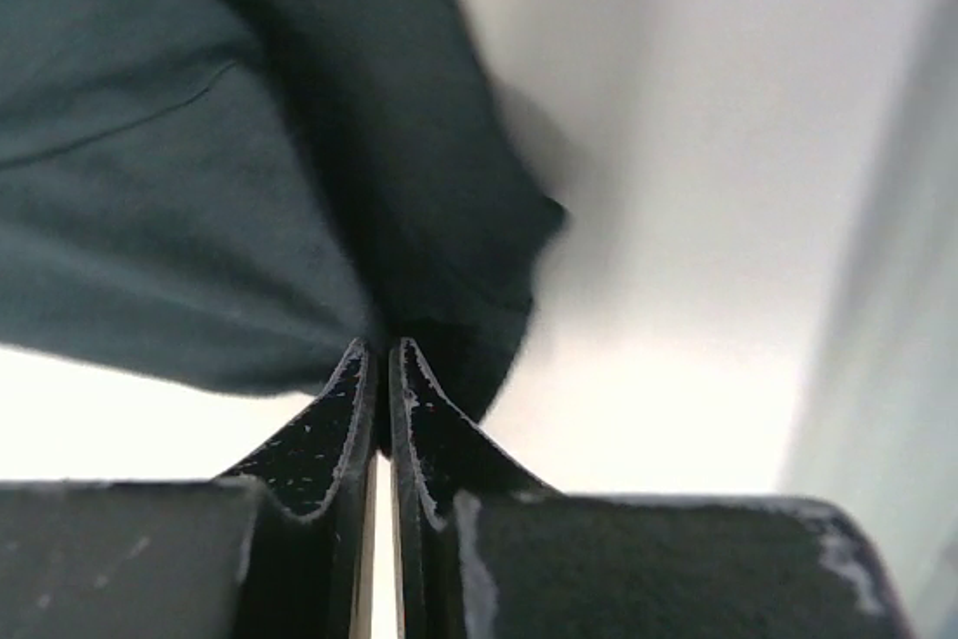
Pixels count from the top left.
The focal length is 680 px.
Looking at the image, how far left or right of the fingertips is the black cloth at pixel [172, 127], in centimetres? I need to move sideways to line up with the black cloth at pixel [172, 127], and the move is 4.2 cm left.
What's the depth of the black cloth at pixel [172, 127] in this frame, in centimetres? The distance between the lens and the black cloth at pixel [172, 127] is 13.6 cm.
